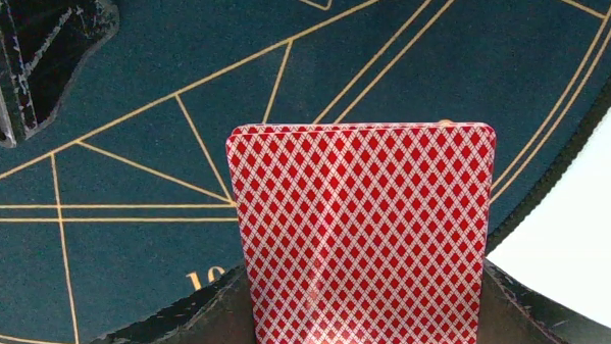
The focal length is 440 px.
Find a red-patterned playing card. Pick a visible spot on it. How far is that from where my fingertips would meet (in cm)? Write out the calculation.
Where the fingertips would meet: pixel (365, 261), depth ≈ 14.9 cm
Red-patterned playing card: pixel (362, 195), depth ≈ 10.8 cm
Forward = object depth - fingertip depth = 10.8 - 14.9 = -4.1 cm
Right of the fingertips ≈ -0.1 cm
Down from the fingertips ≈ -2.1 cm
Straight-line distance = √(forward² + right² + down²) = √((-4.1)² + (-0.1)² + (-2.1)²) = 4.6 cm
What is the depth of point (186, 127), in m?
0.213
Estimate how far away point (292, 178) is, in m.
0.107
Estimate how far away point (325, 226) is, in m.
0.110
